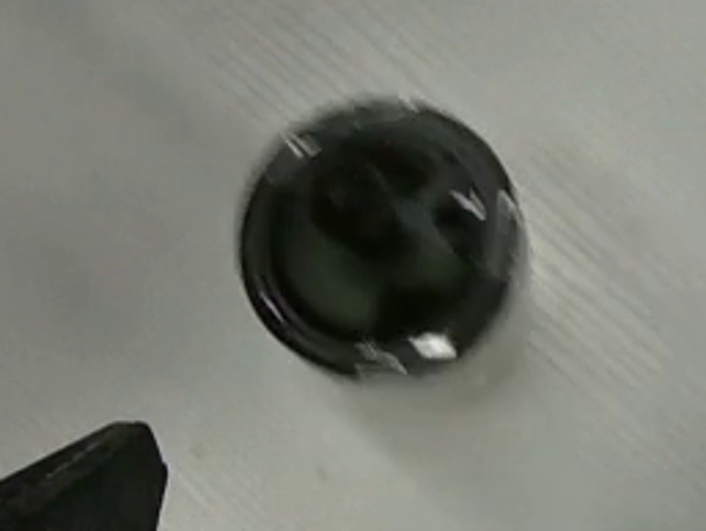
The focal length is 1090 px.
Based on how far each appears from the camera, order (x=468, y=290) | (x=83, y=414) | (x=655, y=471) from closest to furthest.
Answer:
1. (x=468, y=290)
2. (x=655, y=471)
3. (x=83, y=414)

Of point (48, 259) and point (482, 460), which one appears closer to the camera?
point (482, 460)

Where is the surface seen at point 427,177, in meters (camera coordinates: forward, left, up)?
(0.229, -0.016, 0.018)

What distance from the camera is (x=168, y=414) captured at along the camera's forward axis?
0.343 meters

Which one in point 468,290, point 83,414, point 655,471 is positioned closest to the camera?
point 468,290

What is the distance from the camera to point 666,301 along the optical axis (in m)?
0.322

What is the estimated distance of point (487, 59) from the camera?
34.4 cm

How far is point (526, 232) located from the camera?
0.333m

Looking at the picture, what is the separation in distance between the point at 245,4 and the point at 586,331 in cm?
15.3

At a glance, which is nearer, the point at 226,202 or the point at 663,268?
the point at 663,268

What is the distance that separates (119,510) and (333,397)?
19.9cm

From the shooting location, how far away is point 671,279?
1.058ft

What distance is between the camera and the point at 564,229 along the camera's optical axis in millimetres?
331

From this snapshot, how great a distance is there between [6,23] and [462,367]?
190mm

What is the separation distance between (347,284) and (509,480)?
11.7 centimetres

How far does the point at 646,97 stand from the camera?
33.3 cm

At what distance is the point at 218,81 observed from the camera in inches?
14.12

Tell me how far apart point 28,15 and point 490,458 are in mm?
210

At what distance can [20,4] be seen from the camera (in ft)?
1.231

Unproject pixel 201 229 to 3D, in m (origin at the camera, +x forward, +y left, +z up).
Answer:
(0.351, 0.047, 0.011)

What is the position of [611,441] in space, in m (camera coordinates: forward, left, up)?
(0.318, -0.078, -0.053)

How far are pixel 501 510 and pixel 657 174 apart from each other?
113mm

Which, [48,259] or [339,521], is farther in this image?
[48,259]
